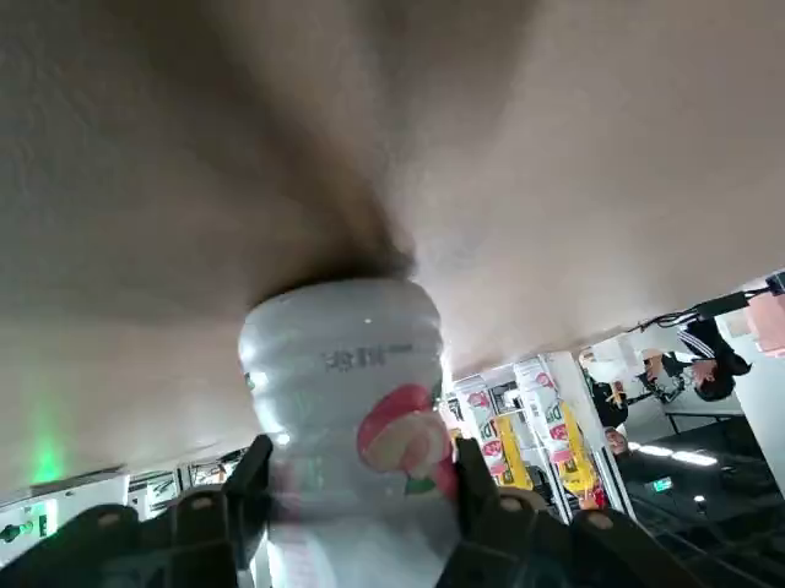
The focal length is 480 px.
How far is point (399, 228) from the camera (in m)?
0.12
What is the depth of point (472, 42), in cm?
6.2
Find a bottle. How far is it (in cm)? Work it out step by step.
Position in the image: (341, 355)
Edge pixels: (273, 445), (445, 427)
Size in pixels = √((445 - 273)² + (445 - 427)²) = 173 px
Real size ≈ 4.3 cm
Distance = focal length × real size / size in pixels = 480 × 4.3 / 173 = 11.9 cm
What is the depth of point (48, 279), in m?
0.09
